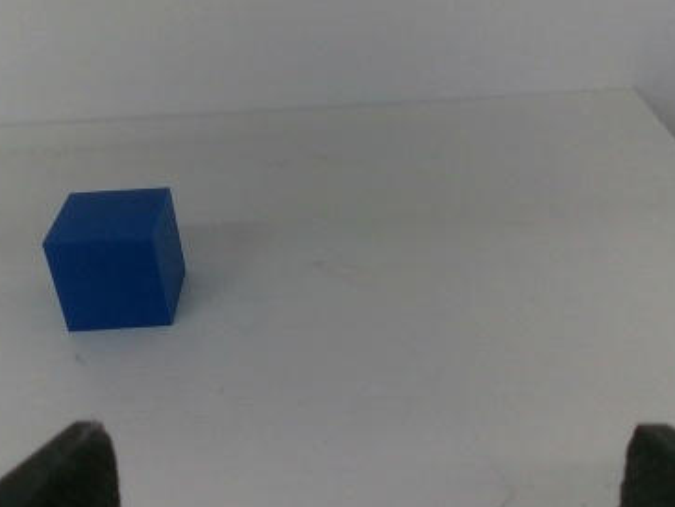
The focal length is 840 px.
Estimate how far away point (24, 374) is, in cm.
37.8
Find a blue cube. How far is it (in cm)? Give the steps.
Position in the image: (111, 243)
Edges: (109, 190), (118, 325)
Span in the image = √((118 − 109)² + (325 − 190)²) = 135 px
Real span ≈ 6.7 cm
Distance from the camera = focal length × real span ÷ span in the image = 840 × 6.7 ÷ 135 = 41.7 cm
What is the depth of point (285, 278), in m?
0.440
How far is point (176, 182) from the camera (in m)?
0.544
